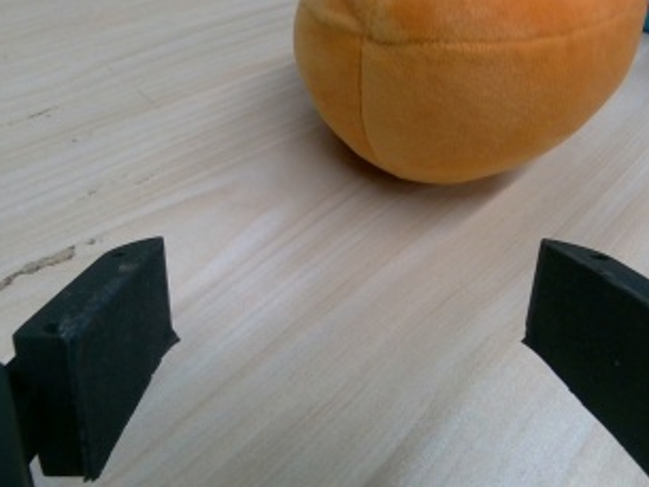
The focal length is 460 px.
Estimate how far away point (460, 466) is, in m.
0.130
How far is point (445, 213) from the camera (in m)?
0.196
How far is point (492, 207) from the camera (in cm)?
20.1
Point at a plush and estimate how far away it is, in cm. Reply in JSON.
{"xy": [469, 66], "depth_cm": 13.4}
